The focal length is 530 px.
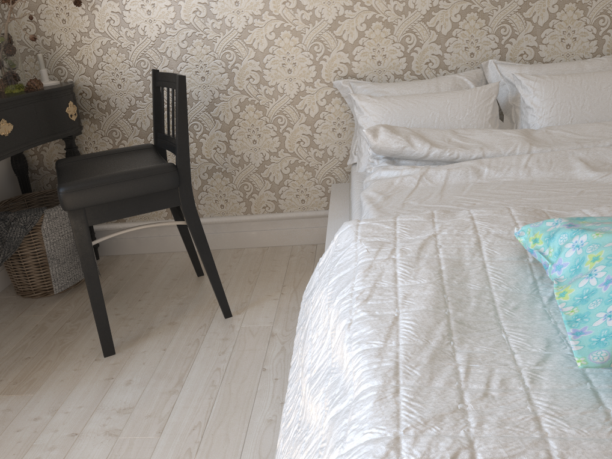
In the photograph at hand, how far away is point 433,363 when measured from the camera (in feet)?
2.50

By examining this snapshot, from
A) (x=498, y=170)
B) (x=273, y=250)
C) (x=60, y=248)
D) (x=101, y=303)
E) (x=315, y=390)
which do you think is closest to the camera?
(x=315, y=390)

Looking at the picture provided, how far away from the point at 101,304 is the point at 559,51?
76.0 inches

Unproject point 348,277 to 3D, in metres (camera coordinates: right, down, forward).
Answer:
(0.08, 0.09, 1.02)

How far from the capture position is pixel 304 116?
223 centimetres

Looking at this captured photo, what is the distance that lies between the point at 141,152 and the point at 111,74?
0.53 meters

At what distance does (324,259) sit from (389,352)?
466 mm

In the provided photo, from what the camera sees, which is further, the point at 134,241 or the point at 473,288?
the point at 134,241

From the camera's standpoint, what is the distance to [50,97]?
1980 millimetres

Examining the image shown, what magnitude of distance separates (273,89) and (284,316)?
3.08ft

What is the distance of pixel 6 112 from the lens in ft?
5.85

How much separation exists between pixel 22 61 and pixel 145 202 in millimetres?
1121

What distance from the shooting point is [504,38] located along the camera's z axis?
6.70 ft

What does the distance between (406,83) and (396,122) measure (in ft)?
0.81

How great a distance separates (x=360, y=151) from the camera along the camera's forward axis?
6.33ft

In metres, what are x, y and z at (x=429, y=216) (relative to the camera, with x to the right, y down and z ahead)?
(0.27, -0.03, 1.15)

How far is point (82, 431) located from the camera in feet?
4.79

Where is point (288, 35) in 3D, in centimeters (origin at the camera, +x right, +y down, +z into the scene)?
(-7, -79, 210)

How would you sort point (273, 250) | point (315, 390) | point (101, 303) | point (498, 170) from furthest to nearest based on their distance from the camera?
point (273, 250), point (101, 303), point (498, 170), point (315, 390)

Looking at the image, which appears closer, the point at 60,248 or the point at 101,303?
the point at 101,303

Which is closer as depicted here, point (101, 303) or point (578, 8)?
point (101, 303)

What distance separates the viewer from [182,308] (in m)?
2.01

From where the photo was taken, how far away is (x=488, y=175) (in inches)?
61.2
